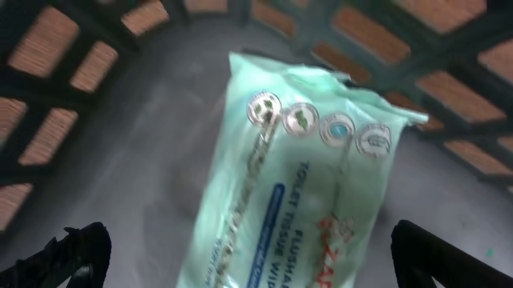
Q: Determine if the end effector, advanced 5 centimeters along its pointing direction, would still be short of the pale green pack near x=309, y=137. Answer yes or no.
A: No.
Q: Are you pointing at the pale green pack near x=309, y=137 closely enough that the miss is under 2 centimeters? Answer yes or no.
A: No.
